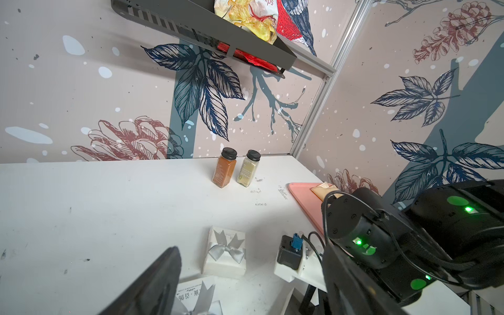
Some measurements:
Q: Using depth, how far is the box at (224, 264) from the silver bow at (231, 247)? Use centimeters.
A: 3.0
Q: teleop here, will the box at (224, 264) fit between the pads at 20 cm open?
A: yes
